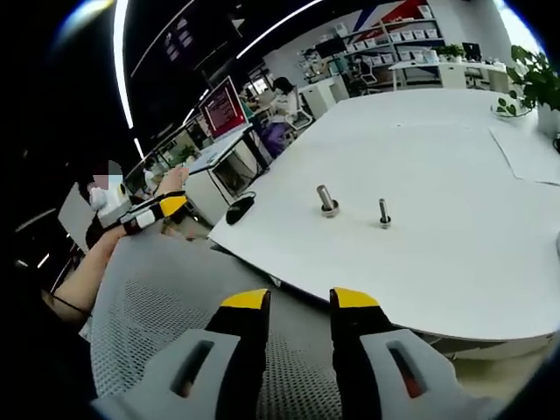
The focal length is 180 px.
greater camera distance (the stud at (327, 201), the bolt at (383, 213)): The stud.
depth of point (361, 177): 17 inches.
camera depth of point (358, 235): 12 inches.
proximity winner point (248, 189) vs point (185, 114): Point (248, 189).
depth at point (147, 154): 131 inches.
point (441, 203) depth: 10 inches.
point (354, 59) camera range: 129 inches.
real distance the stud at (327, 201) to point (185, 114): 188 inches.
